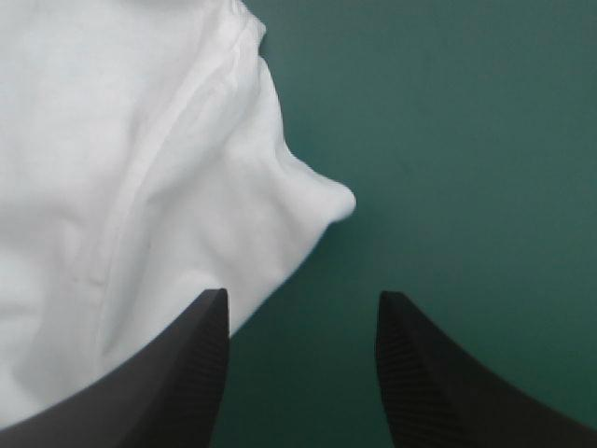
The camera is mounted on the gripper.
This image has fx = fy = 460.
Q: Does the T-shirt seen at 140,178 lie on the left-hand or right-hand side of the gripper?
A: left
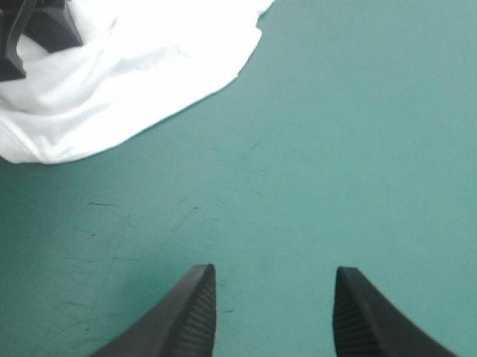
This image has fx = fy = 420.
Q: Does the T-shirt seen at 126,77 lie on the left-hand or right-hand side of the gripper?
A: left
